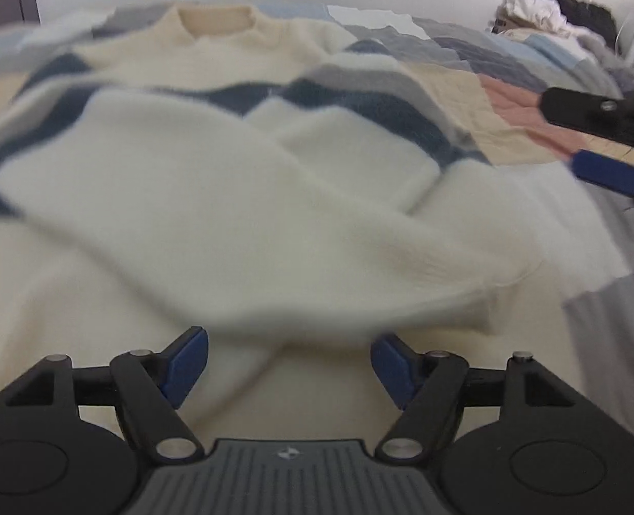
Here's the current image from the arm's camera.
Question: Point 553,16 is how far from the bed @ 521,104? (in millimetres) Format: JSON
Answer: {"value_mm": 880}

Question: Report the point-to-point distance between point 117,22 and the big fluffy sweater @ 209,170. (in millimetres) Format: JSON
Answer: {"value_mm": 590}

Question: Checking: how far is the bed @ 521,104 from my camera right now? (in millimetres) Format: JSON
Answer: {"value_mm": 497}

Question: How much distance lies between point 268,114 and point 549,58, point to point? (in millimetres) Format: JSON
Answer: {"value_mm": 824}

